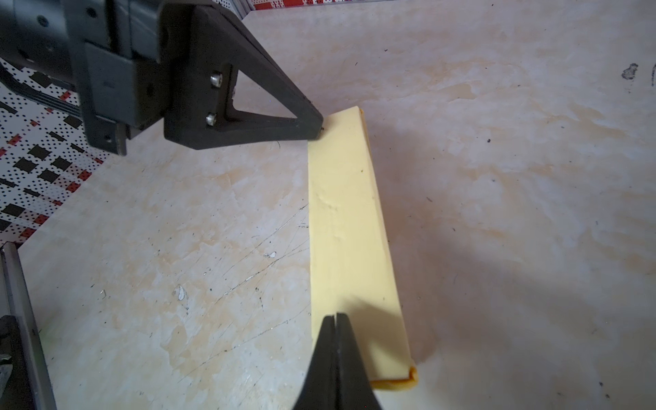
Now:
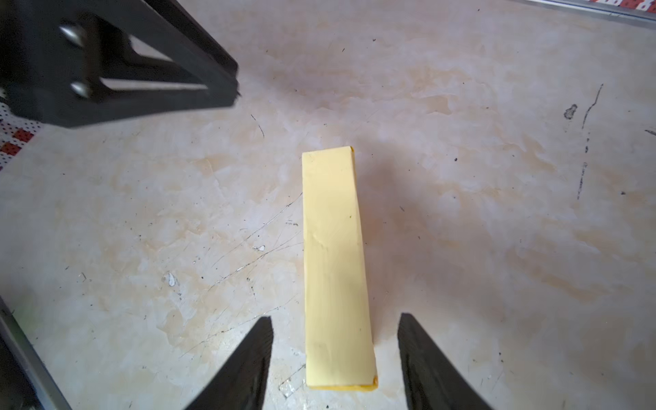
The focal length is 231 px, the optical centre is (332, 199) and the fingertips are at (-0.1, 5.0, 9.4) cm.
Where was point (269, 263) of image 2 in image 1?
[280, 271]
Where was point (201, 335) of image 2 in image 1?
[202, 355]
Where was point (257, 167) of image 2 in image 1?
[272, 175]
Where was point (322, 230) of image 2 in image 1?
[329, 191]
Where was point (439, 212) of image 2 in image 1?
[475, 198]
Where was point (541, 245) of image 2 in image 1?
[630, 226]
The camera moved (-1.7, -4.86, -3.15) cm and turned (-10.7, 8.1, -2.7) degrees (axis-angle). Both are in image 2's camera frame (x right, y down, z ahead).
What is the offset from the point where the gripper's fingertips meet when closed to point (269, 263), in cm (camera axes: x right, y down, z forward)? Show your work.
Same point in image 1: (280, 271)
Lens distortion: small
With the camera's turn undone = (280, 271) rotated by (10.7, -8.1, 2.7) degrees = (245, 225)
Disparity in y = 225 - 263 = -38 px
Pixels from centre = 225 - 199 = 26 px
Depth = (focal length * move down - pixels from centre * move ahead) / disparity = (231 * (-4.86) - 26 * (-3.15)) / (-38) = (-1122.66 - (-81.9)) / (-38) = -1040.76 / (-38) = 27.4 cm
Right of the camera: about -7.4 cm
Down from the camera: about 7.1 cm
Offset = (right, down, depth) - fingertips = (-7.4, 7.1, 27.4) - (-0.1, 5.0, 9.4) = (-7.3, 2.1, 18.0) cm
If I closed now, would that point be between the fingertips? no
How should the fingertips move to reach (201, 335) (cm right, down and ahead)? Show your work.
Same point in image 1: (202, 355)
Lens distortion: small
With the camera's turn undone = (202, 355) rotated by (10.7, -8.1, 2.7) degrees = (165, 303)
Disparity in x = 165 - 201 = -36 px
Pixels from centre = 165 - 332 = -167 px
Depth = (focal length * move right - pixels from centre * move ahead) / disparity = (231 * (-1.7) - (-167) * (-3.15)) / (-36) = (-392.7 - 526.05) / (-36) = -918.75 / (-36) = 25.5 cm
Right of the camera: about -14.6 cm
Down from the camera: about 14.1 cm
Offset = (right, down, depth) - fingertips = (-14.6, 14.1, 25.5) - (-0.1, 5.0, 9.4) = (-14.5, 9.1, 16.1) cm
If I closed now, would that point be between the fingertips? no
